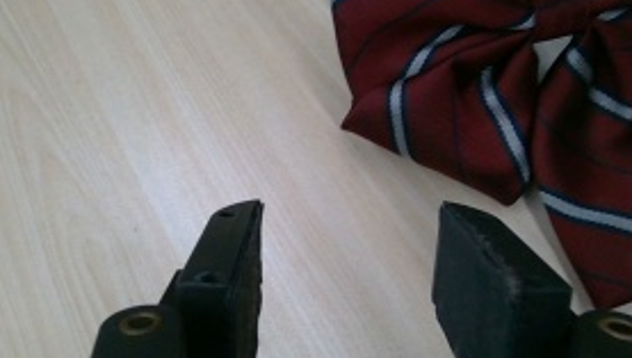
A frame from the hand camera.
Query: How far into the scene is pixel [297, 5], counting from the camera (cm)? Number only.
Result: 21.5
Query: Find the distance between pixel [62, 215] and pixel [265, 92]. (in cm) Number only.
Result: 11.0
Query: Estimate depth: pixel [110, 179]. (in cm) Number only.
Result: 22.1
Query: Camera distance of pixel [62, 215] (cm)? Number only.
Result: 22.3
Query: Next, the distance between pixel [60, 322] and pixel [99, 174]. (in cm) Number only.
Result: 6.8
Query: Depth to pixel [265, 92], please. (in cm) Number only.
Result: 21.0
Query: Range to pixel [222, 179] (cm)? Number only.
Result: 20.6
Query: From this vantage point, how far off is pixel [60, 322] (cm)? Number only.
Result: 21.1
